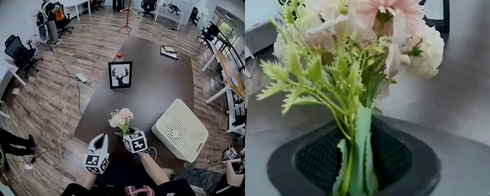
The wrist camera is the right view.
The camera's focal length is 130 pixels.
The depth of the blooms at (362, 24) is 8.9 cm.
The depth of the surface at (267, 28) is 231.3 cm.
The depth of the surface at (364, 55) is 9.8 cm.
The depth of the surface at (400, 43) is 9.7 cm.
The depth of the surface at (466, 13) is 33.1 cm.
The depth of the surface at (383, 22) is 9.0 cm.
